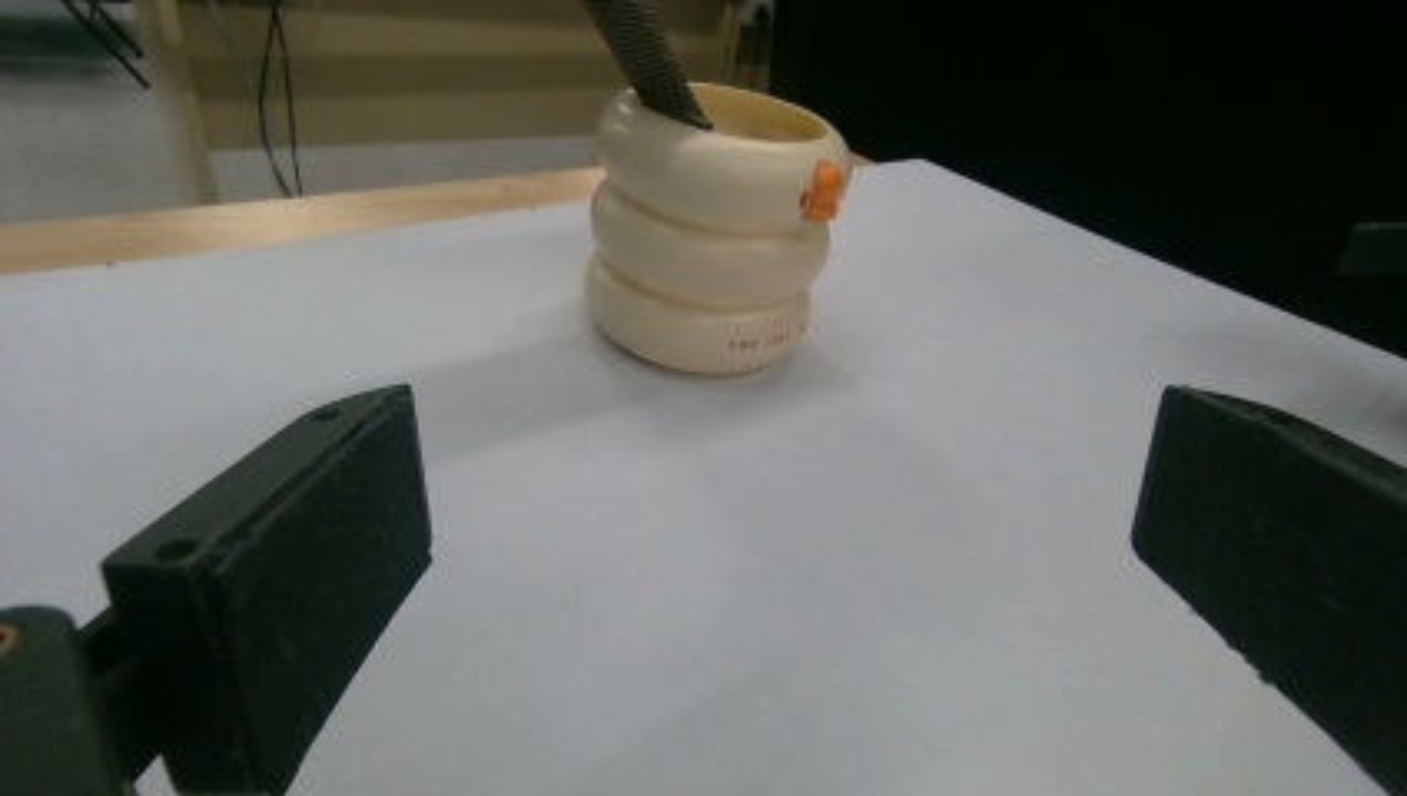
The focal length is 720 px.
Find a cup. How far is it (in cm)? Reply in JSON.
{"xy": [715, 200], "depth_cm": 25.8}
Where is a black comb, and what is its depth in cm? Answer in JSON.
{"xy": [638, 34], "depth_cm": 24.8}
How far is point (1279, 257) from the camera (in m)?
1.017
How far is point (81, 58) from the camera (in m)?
2.562
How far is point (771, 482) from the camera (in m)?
0.265
